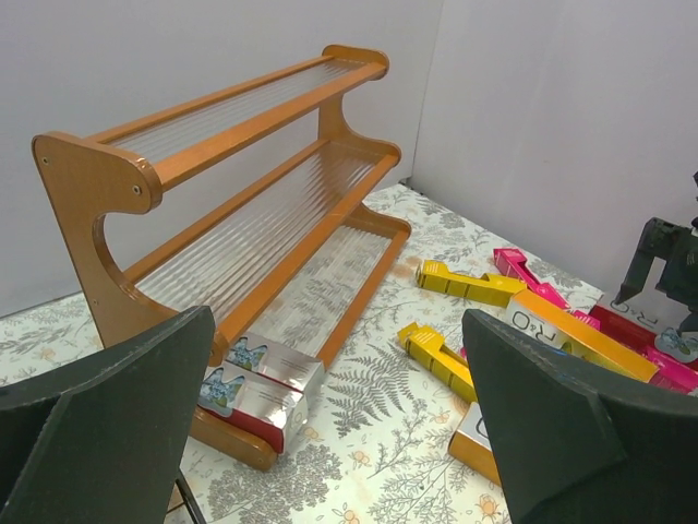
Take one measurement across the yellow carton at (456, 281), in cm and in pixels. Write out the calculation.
Physical span ≈ 14.7 cm
Endpoints: (417, 272), (514, 294)
Span in pixels = √((514 − 417)² + (294 − 272)²) = 99 px
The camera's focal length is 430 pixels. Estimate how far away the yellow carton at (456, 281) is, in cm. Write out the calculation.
Distance = focal length × physical span / span in pixels = 430 × 14.7 / 99 = 63.8 cm
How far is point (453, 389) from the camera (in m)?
0.522
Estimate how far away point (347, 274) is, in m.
0.696
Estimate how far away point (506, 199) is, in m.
0.844
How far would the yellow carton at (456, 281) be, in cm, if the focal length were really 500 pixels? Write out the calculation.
Distance = focal length × physical span / span in pixels = 500 × 14.7 / 99 = 74.2 cm
